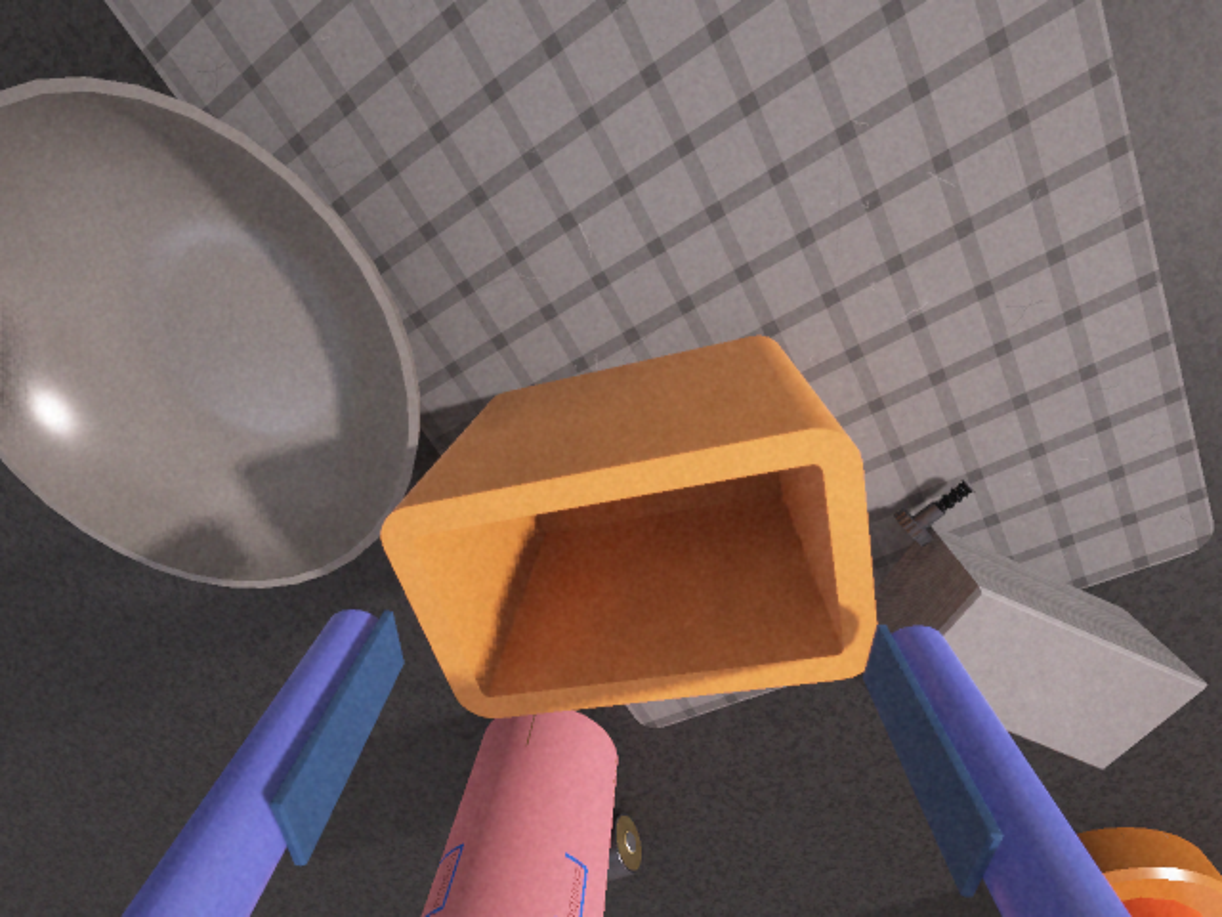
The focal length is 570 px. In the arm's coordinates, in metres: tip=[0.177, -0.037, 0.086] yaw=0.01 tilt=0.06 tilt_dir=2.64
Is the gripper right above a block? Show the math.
Block: pixel (1039, 648)
Spot straight below the gripper: (646, 457)
Error right in the image ≈ 0.128 m
Error up in the image ≈ -0.045 m
Image right, in the arm's axes = (cos(yaw), sin(yaw)) = (cos(0.01), sin(0.01)) = (1.000, 0.010)
Image up, in the arm's axes = (-sin(yaw), cos(yaw)) = (-0.010, 1.000)
Move = error right × image right + error up × image up = 0.128 × (1.000, 0.010) + (-0.045) × (-0.010, 1.000) = (0.128, -0.044) m
Goal = tip + move = (0.177, -0.037) + (0.128, -0.044) = (0.305, -0.081) m
Distance to move = √(0.128² + (-0.044)²) = 0.135 m
Lined up (within 0.02 m)? 0.135 ≥ 0.02, so no
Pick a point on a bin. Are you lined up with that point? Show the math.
Bin: pixel (646, 558)
Spot straight below the gripper: (646, 457)
Error right in the image ≈ 0.002 m
Error up in the image ≈ -0.025 m
Image right, in the arm's axes = (cos(yaw), sin(yaw)) = (cos(0.01), sin(0.01)) = (1.000, 0.010)
Image up, in the arm's axes = (-sin(yaw), cos(yaw)) = (-0.010, 1.000)
Move = error right × image right + error up × image up = 0.002 × (1.000, 0.010) + (-0.025) × (-0.010, 1.000) = (0.002, -0.025) m
Goal = tip + move = (0.177, -0.037) + (0.002, -0.025) = (0.179, -0.062) m
Distance to move = √(0.002² + (-0.025)²) = 0.025 m
Lined up (within 0.02 m)? 0.025 ≥ 0.02, so no
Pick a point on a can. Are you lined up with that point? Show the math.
Can: pixel (531, 822)
Spot straight below the gripper: (646, 457)
Error right in the image ≈ -0.037 m
Error up in the image ≈ -0.127 m
Image right, in the arm's axes = (cos(yaw), sin(yaw)) = (cos(0.01), sin(0.01)) = (1.000, 0.010)
Image up, in the arm's axes = (-sin(yaw), cos(yaw)) = (-0.010, 1.000)
Move = error right × image right + error up × image up = -0.037 × (1.000, 0.010) + (-0.127) × (-0.010, 1.000) = (-0.036, -0.127) m
Goal = tip + move = (0.177, -0.037) + (-0.036, -0.127) = (0.141, -0.164) m
Distance to move = √((-0.036)² + (-0.127)²) = 0.132 m
Lined up (within 0.02 m)? 0.132 ≥ 0.02, so no
